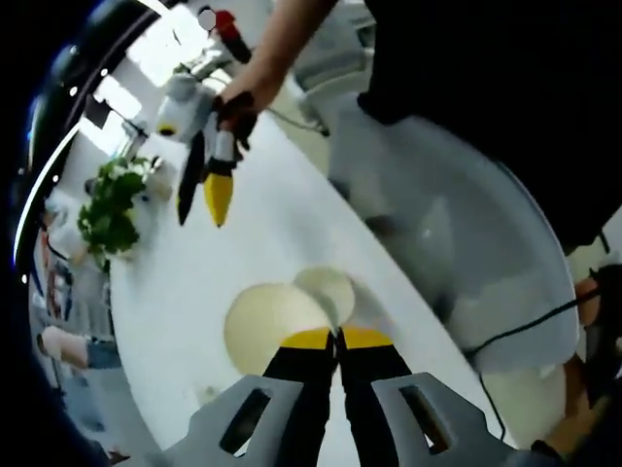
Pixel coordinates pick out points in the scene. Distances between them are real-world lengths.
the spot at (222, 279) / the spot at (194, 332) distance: 0.15 m
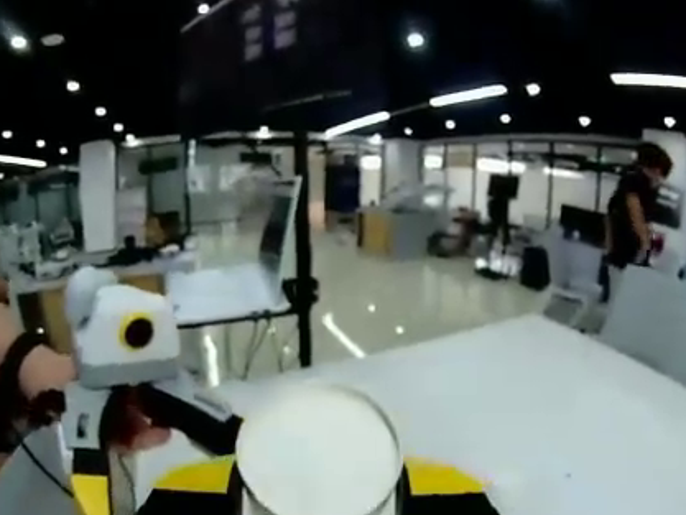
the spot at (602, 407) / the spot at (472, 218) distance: 5.71 m
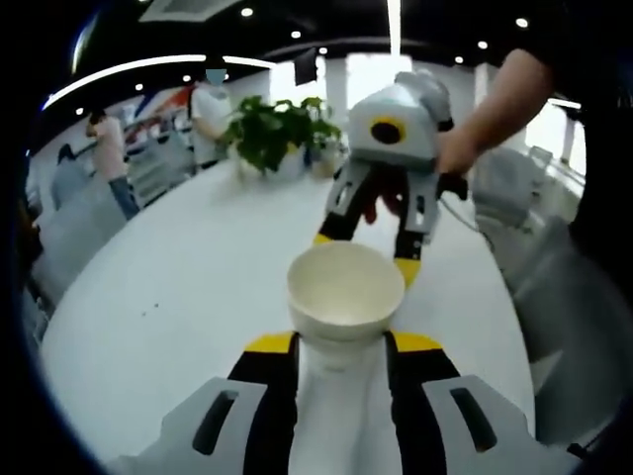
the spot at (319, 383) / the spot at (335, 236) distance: 0.16 m
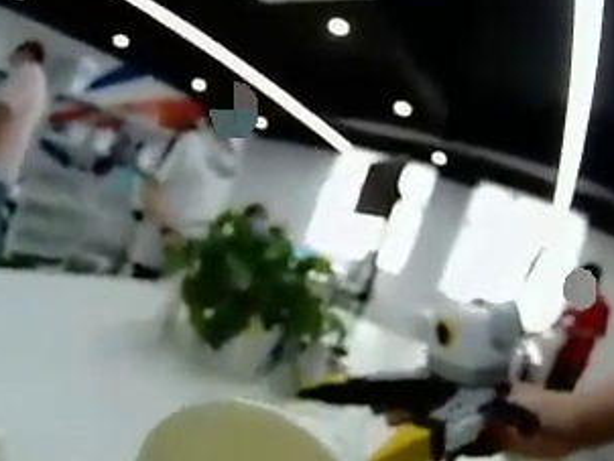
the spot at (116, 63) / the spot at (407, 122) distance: 3.80 m
